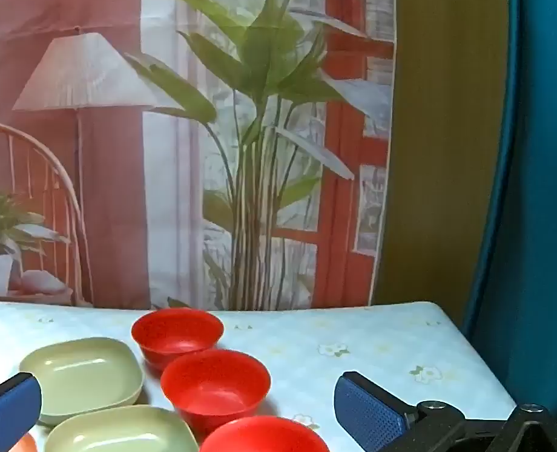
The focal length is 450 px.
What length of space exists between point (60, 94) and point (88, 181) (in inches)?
6.16

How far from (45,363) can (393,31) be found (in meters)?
0.70

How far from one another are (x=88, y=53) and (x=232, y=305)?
1.621ft

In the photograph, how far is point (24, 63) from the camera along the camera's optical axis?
0.63 meters

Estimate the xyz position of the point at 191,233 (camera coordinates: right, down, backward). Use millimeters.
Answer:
(-144, 12, -748)

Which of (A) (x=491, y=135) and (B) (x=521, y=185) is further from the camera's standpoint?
(A) (x=491, y=135)

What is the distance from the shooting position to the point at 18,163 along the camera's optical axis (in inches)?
26.81

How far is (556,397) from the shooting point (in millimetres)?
447

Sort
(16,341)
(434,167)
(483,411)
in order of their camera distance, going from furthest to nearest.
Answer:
(434,167) > (16,341) > (483,411)

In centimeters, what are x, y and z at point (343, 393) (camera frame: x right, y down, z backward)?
(2.1, 4.9, -12.8)

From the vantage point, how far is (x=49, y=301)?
76.6 cm

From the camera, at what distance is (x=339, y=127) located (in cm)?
70.6

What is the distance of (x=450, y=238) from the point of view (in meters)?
0.83

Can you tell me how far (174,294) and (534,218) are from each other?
23.49 inches

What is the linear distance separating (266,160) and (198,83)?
160mm

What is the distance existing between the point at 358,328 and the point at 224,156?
13.39 inches

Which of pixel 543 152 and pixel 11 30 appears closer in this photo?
pixel 543 152

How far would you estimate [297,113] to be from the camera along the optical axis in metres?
0.70

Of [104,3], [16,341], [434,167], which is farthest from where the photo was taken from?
[434,167]

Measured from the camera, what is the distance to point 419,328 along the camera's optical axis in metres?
0.69

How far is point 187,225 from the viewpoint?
74.3 cm

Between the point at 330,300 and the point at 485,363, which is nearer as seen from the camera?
the point at 485,363

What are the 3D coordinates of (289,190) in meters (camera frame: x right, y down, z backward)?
(0.018, -0.057, -0.731)
